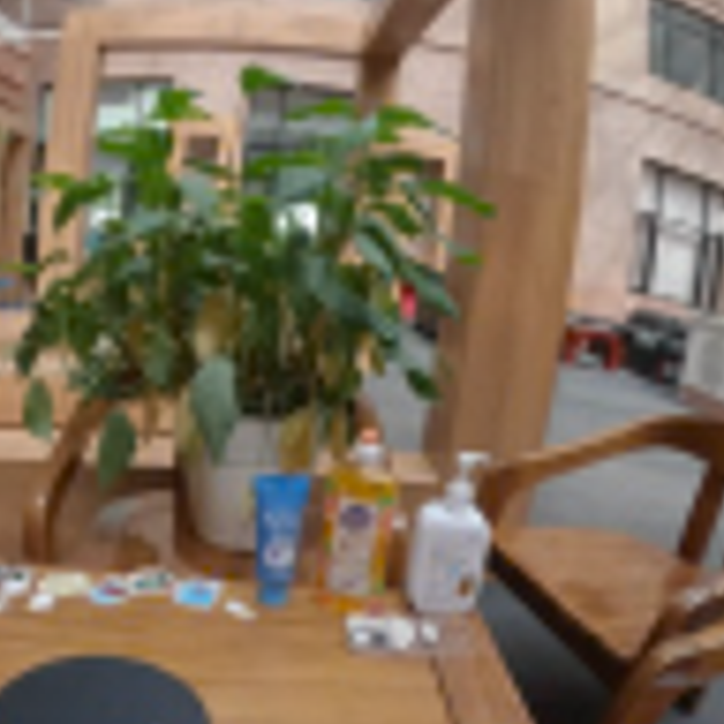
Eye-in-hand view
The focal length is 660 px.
> Give me the depth of the wooden table seen at (312, 720).
(A) 1.8 ft (B) 2.8 ft (C) 1.1 ft (D) 4.6 ft
(A) 1.8 ft
> Give me the depth of pixel (441, 41).
(A) 15.6 ft (B) 22.9 ft
(B) 22.9 ft
> Give me the depth of pixel (441, 576).
(A) 2.5 ft (B) 0.7 ft (C) 1.3 ft
(A) 2.5 ft
